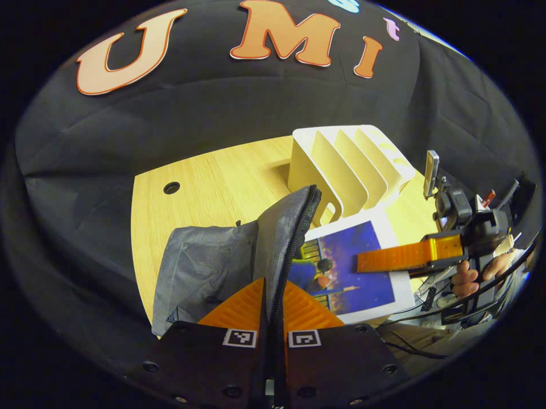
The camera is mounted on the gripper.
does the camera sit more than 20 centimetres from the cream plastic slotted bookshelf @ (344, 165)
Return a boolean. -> true
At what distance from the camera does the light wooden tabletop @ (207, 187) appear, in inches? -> approximately 20.8 inches
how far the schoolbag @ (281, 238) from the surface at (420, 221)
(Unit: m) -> approximately 0.625 metres
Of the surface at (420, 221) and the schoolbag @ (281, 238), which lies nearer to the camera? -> the schoolbag @ (281, 238)
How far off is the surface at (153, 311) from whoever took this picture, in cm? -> approximately 24.4 centimetres
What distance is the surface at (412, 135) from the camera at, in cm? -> approximately 83.8 centimetres
